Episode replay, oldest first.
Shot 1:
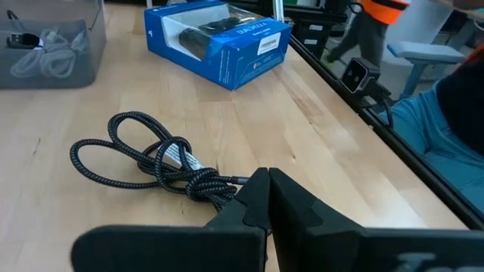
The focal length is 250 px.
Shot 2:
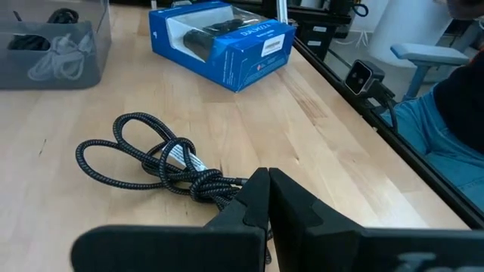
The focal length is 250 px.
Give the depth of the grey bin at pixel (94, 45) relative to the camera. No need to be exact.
30 cm
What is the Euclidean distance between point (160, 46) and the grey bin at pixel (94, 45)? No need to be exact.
13 cm
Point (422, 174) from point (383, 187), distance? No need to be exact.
7 cm
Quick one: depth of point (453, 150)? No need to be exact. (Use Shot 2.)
64 cm
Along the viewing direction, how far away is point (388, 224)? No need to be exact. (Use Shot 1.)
23 cm
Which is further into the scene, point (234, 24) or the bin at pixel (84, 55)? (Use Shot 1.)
point (234, 24)
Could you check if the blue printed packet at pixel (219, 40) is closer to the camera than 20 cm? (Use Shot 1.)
no
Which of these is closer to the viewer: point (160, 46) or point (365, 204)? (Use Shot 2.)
point (365, 204)
